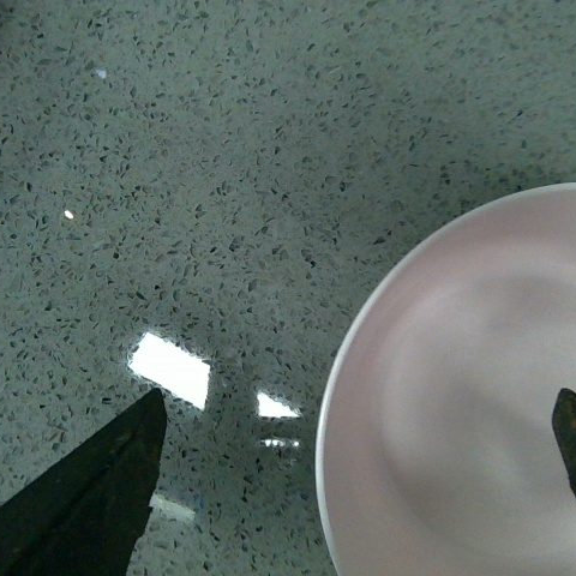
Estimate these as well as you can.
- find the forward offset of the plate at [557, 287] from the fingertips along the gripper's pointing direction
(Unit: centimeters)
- Roughly 4.6cm.
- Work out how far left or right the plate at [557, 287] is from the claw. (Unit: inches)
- My estimate is 2.5in right.
